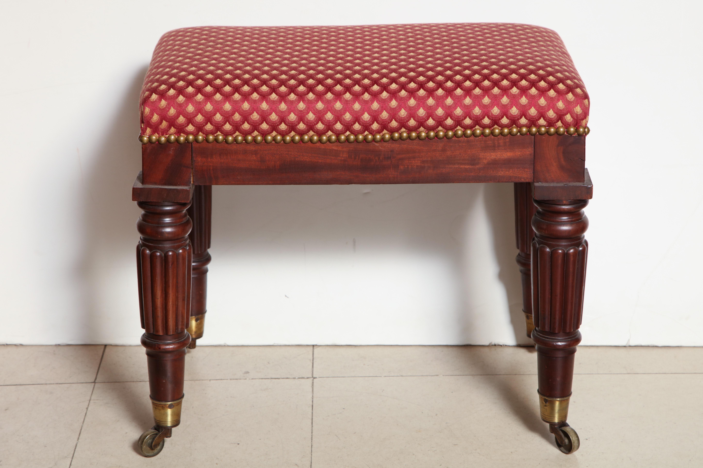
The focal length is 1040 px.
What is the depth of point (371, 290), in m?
1.612
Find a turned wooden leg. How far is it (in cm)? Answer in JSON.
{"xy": [559, 307], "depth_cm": 124.4}
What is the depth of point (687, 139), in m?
1.522
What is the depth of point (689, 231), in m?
1.574
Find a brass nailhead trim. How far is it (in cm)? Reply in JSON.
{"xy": [354, 139], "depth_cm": 118.2}
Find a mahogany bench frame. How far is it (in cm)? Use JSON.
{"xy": [364, 163], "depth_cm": 119.1}
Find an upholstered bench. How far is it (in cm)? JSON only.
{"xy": [360, 142], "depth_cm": 118.5}
